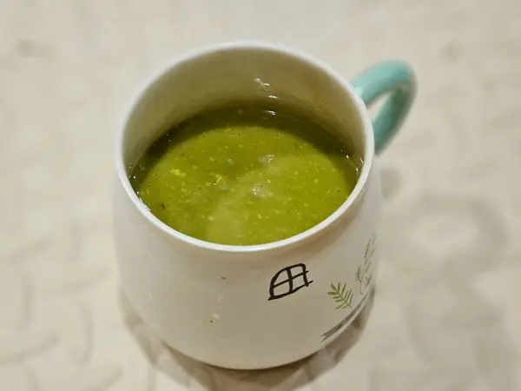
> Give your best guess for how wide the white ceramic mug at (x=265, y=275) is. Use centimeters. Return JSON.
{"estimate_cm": 8.6}
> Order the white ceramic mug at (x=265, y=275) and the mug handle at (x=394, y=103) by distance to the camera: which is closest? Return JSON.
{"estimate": "white ceramic mug"}
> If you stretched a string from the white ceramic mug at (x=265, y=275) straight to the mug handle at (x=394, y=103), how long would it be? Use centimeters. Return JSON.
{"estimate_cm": 10.3}
